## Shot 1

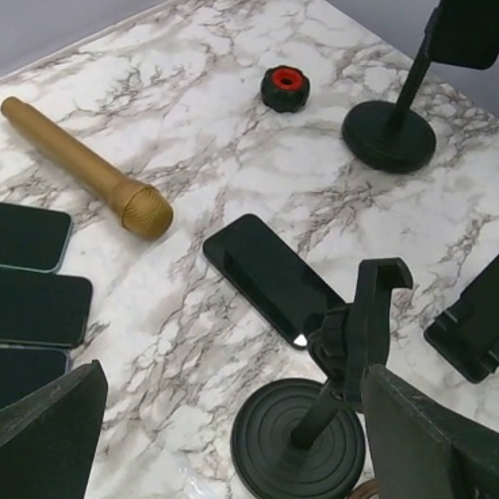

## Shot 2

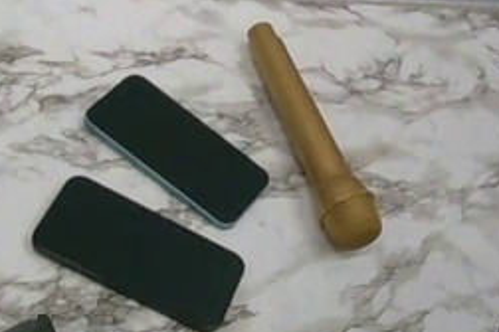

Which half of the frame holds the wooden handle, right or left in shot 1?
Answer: left
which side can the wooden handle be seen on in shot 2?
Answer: right
